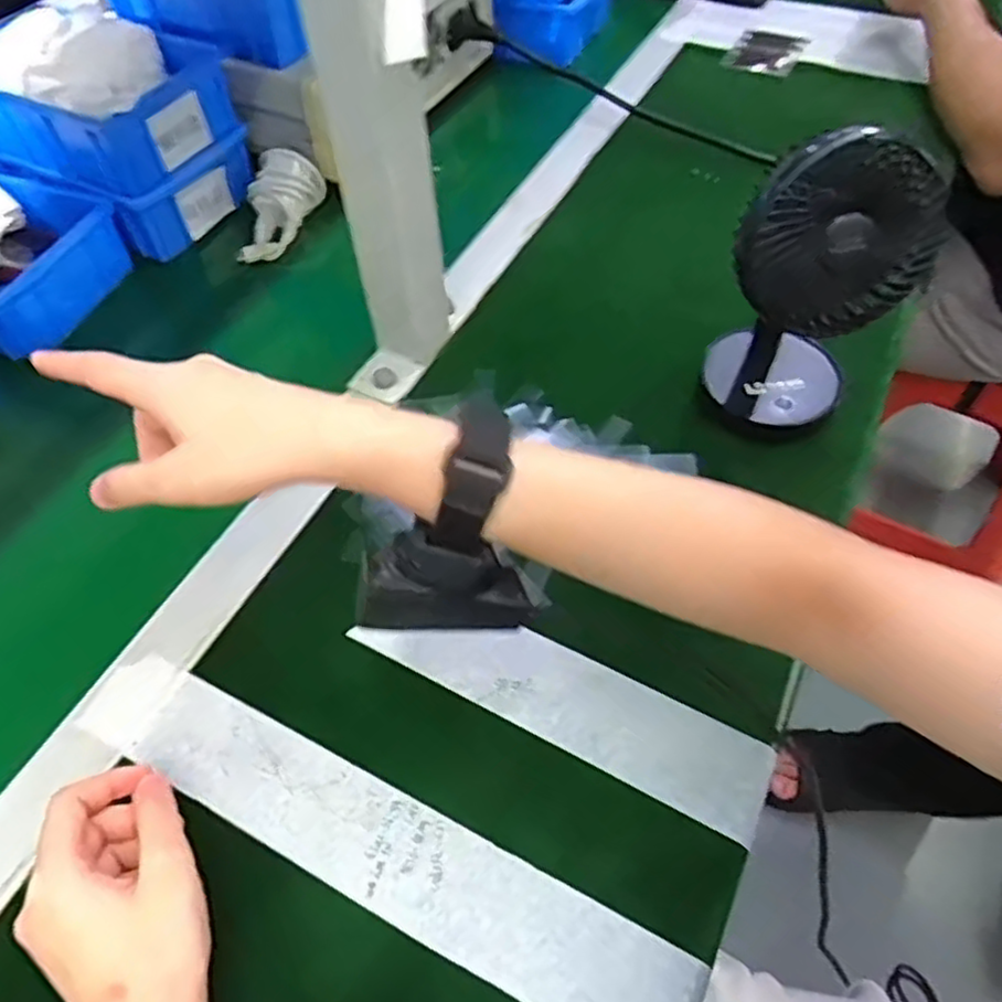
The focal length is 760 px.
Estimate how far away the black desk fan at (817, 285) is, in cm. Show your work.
Edges: (917, 146), (718, 415)
Real size ~ 19.4 cm
Size in pixels = sqrt((917 - 718)**2 + (415 - 146)**2) = 335 px
Distance = focal length * real size / size in pixels = 760 * 19.4 / 335 = 44.0 cm
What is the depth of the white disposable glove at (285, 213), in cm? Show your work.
Edges: (289, 149), (248, 265)
Real size ~ 10.6 cm
Size in pixels = sqrt((289 - 248)**2 + (265 - 149)**2) = 123 px
Distance = focal length * real size / size in pixels = 760 * 10.6 / 123 = 65.5 cm
